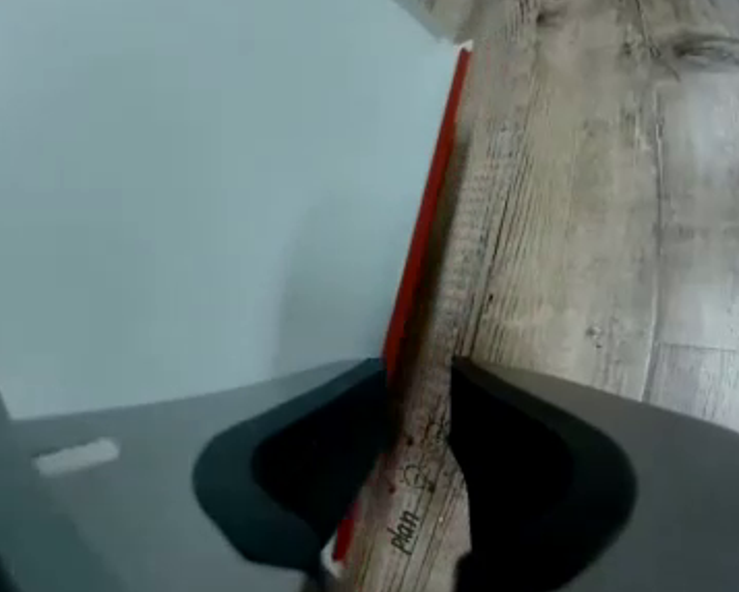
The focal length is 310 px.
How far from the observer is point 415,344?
0.821ft

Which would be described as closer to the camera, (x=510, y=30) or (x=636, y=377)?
(x=636, y=377)

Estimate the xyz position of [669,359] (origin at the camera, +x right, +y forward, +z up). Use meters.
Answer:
(0.162, 0.132, -0.047)

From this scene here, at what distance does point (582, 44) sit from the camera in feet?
0.578

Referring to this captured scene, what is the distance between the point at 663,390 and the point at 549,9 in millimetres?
360

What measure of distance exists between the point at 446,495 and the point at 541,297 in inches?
6.12

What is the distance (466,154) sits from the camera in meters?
0.245

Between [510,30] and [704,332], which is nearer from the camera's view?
[704,332]

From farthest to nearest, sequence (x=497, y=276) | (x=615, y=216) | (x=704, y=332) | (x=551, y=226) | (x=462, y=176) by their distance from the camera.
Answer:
(x=462, y=176) → (x=497, y=276) → (x=551, y=226) → (x=615, y=216) → (x=704, y=332)

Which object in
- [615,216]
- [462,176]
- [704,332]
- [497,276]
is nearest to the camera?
[704,332]

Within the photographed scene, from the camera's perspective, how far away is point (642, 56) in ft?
0.461

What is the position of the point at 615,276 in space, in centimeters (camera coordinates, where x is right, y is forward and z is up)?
(14.8, 15.7, 0.4)

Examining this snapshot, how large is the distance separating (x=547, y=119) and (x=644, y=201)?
10.5cm

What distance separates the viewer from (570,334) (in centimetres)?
17.3

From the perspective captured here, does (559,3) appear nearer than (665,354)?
No

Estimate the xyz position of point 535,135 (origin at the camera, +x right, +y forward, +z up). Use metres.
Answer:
(0.131, 0.203, 0.124)

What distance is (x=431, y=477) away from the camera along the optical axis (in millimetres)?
224

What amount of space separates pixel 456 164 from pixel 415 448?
235mm

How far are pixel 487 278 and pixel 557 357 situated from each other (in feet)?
0.240

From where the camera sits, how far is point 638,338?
145mm

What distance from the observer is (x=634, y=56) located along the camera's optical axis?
14.5 cm

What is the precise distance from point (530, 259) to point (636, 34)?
0.740 feet

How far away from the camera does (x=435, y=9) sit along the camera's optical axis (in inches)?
12.49
